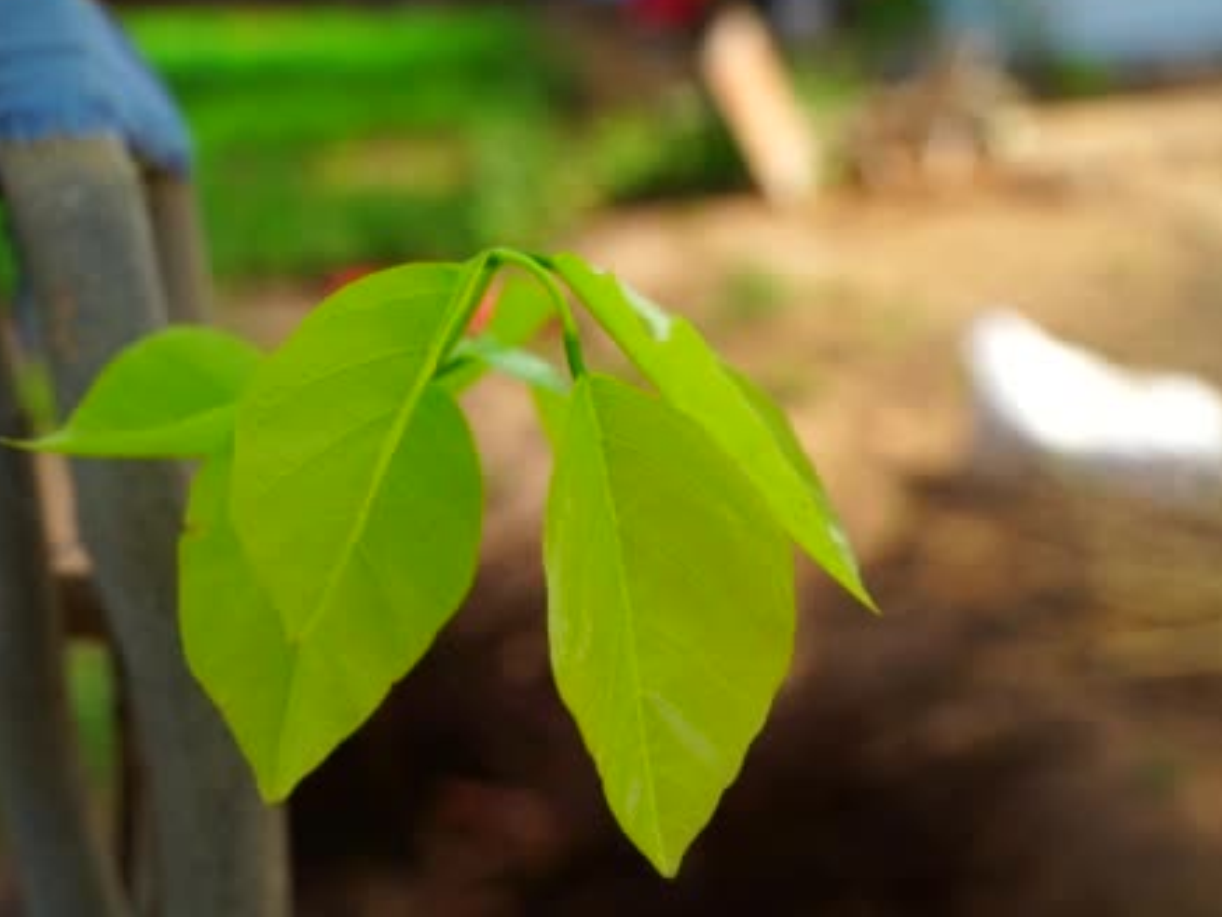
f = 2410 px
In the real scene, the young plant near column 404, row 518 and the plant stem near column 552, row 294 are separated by 5.6 cm, point to point.
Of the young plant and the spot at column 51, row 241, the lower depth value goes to the young plant.
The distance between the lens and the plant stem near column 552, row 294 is 50.2 cm.
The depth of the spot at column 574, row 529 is 47.8 cm.
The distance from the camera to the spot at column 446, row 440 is 50.5 cm.
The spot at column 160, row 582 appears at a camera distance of 61.8 cm.
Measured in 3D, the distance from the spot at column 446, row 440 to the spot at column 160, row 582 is 14.3 cm.
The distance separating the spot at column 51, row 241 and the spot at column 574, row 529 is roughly 21.2 cm.
